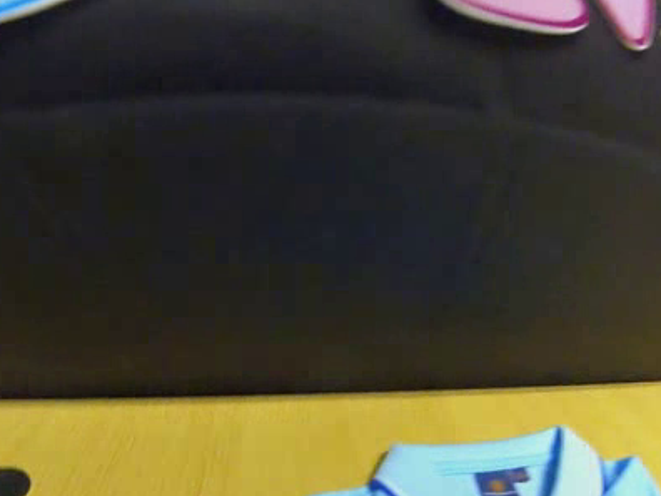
<question>How far into the scene is the spot at (281, 473), counting from the camera in cm? Answer in a sentence.</question>
<answer>The distance between the lens and the spot at (281, 473) is 33.1 centimetres.</answer>
<question>How far back from the lens is the spot at (25, 284) in cm? Answer in a sentence.</question>
<answer>The spot at (25, 284) sits 33.4 centimetres from the camera.</answer>
<question>How much distance separates the camera from the spot at (464, 416) in cm? Answer in a sentence.</question>
<answer>From where the picture was taken, the spot at (464, 416) is about 41.8 centimetres away.</answer>
<question>In the actual world, the spot at (169, 323) is how far from the wooden table at (136, 468) in cm? Answer in a sentence.</question>
<answer>The distance of the spot at (169, 323) from the wooden table at (136, 468) is about 12.4 centimetres.</answer>
<question>Give me the depth of the spot at (169, 323). Answer in cm. Answer in a sentence.</question>
<answer>The depth of the spot at (169, 323) is 37.4 centimetres.</answer>
<question>Find the distance between the spot at (281, 473) and the spot at (197, 107). Answer in cm. Answer in a sentence.</question>
<answer>The distance from the spot at (281, 473) to the spot at (197, 107) is 27.1 centimetres.</answer>
